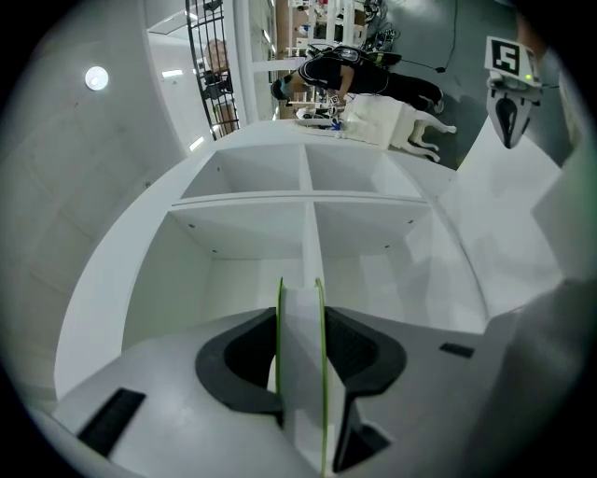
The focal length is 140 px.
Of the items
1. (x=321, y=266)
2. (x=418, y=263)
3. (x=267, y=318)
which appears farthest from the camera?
(x=418, y=263)

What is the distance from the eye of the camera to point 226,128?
339.1 cm

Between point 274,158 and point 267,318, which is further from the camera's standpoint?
point 274,158

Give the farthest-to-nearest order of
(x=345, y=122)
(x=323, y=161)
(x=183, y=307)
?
(x=345, y=122) → (x=323, y=161) → (x=183, y=307)

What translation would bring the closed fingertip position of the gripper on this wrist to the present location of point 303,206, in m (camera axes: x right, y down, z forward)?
(0.002, -0.113, 0.157)

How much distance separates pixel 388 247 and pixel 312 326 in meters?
0.45

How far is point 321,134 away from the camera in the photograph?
118.8cm

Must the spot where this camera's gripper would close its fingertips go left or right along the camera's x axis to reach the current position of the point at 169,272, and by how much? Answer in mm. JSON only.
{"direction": "left", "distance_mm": 298}

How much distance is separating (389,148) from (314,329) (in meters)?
1.57

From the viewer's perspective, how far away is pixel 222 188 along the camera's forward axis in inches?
19.02

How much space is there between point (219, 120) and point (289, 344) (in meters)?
5.25

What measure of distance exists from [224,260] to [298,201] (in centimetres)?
34.5

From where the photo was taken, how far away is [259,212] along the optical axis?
0.28 m

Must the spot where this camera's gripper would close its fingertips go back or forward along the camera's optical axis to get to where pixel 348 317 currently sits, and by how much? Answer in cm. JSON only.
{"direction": "back", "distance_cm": 2.9}

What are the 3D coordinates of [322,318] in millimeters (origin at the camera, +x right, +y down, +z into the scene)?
(18, 61, 96)

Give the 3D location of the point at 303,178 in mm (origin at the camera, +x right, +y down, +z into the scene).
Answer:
(12, -136, 311)

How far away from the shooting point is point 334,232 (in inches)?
13.54

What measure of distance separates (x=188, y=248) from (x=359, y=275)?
0.51 m

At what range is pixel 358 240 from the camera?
38.0 cm

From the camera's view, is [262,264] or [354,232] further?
[262,264]

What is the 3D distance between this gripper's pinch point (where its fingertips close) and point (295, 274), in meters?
0.33

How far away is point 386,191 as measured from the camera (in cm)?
43.9

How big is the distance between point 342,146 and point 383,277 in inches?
18.54

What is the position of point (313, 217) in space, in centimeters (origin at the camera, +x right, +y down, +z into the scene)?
(2.6, -3.4, 23.8)

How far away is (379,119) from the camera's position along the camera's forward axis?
3.347ft

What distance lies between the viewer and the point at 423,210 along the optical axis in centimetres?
28.1
